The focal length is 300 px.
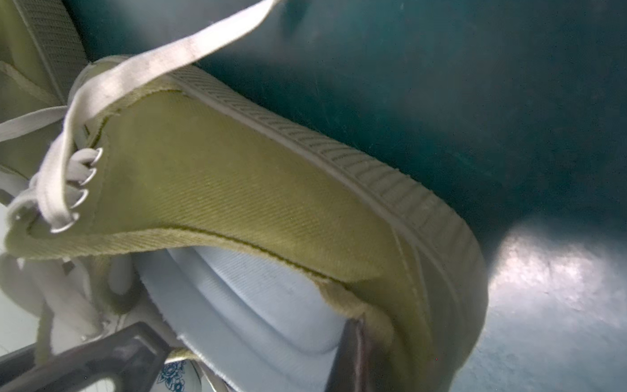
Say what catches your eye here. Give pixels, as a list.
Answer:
- insole (252, 308)

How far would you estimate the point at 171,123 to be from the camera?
0.380ft

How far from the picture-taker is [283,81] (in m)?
0.139

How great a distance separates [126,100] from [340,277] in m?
0.109

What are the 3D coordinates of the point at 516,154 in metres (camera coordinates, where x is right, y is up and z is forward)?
(0.064, 0.012, 0.087)

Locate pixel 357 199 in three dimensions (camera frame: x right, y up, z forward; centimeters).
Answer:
(1.3, -0.1, 8.8)

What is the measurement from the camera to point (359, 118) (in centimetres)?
11.9

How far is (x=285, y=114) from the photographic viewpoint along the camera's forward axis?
14.5cm

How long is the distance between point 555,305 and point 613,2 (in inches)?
3.41

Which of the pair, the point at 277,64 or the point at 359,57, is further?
the point at 277,64

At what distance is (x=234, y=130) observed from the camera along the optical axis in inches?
4.22

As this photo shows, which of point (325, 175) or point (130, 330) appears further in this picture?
point (130, 330)

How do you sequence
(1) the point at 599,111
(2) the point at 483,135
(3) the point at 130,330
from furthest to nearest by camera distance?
(3) the point at 130,330, (2) the point at 483,135, (1) the point at 599,111

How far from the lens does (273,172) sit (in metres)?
0.096

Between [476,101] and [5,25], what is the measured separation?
30.8cm

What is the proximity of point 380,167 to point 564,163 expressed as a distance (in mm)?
55

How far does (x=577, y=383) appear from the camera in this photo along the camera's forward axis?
0.100 meters

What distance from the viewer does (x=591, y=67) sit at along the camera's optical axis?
68 millimetres
